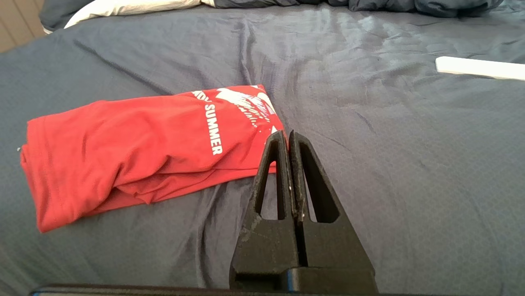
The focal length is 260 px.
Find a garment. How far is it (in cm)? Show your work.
Location: (135, 144)
Edges: (26, 178), (274, 112)
Span in pixels = √((274 - 26)² + (178 - 112)²) = 257 px
Real span ≈ 29.4 cm
Depth = focal length · real span / span in pixels = 260 · 29.4 / 257 = 29.7 cm
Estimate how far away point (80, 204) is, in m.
0.281
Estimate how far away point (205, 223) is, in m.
0.295
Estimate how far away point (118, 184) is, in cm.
28.2
